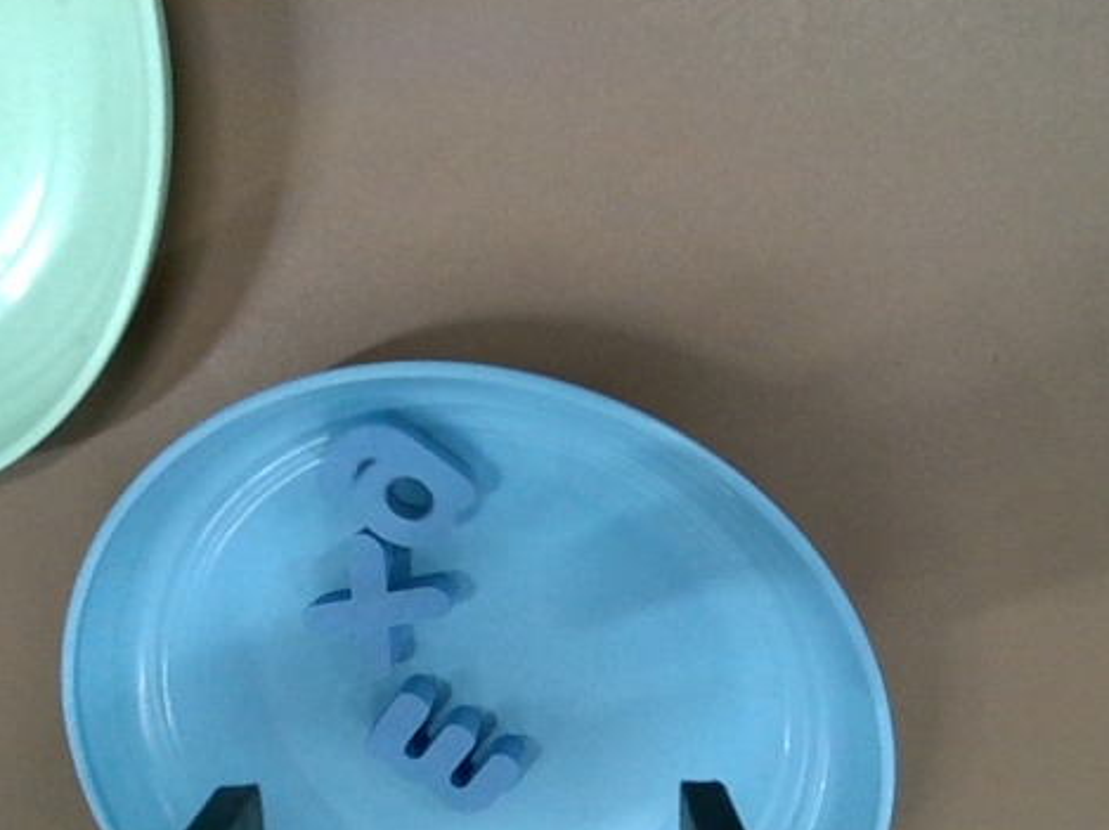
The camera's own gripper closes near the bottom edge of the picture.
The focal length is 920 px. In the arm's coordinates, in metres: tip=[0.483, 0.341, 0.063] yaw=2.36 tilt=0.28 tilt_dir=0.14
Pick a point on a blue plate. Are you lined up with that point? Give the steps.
Blue plate: pixel (646, 627)
Where the gripper would land: (530, 639)
Error right in the image ≈ 0.028 m
Error up in the image ≈ 0.006 m
Image right, in the arm's axes = (cos(yaw), sin(yaw)) = (cos(2.36), sin(2.36)) = (-0.710, 0.704)
Image up, in the arm's axes = (-sin(yaw), cos(yaw)) = (-0.704, -0.710)
Move = error right × image right + error up × image up = 0.028 × (-0.710, 0.704) + 0.006 × (-0.704, -0.710) = (-0.024, 0.015) m
Goal = tip + move = (0.483, 0.341) + (-0.024, 0.015) = (0.459, 0.356) m
Length of the move = √((-0.024)² + 0.015²) = 0.028 m
Lined up (within 0.02 m)? 0.028 ≥ 0.02, so no
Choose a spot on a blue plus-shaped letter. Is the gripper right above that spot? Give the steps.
Blue plus-shaped letter: pixel (377, 615)
Where the gripper would land: (530, 639)
Error right in the image ≈ -0.037 m
Error up in the image ≈ 0.005 m
Image right, in the arm's axes = (cos(yaw), sin(yaw)) = (cos(2.36), sin(2.36)) = (-0.710, 0.704)
Image up, in the arm's axes = (-sin(yaw), cos(yaw)) = (-0.704, -0.710)
Move = error right × image right + error up × image up = -0.037 × (-0.710, 0.704) + 0.005 × (-0.704, -0.710) = (0.023, -0.030) m
Goal = tip + move = (0.483, 0.341) + (0.023, -0.030) = (0.506, 0.311) m
Length of the move = √(0.023² + (-0.030)²) = 0.038 m
Lined up (within 0.02 m)? 0.038 ≥ 0.02, so no
